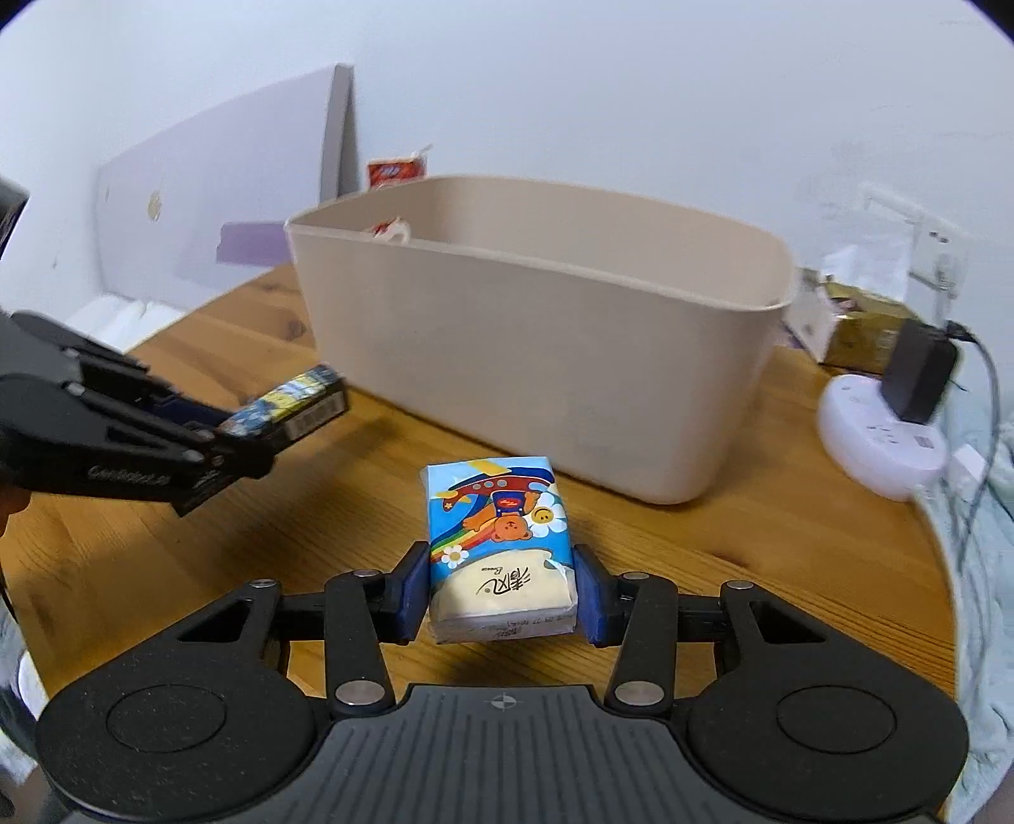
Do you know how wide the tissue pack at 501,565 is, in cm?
roughly 3.9 cm
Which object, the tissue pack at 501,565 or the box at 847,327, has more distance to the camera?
the box
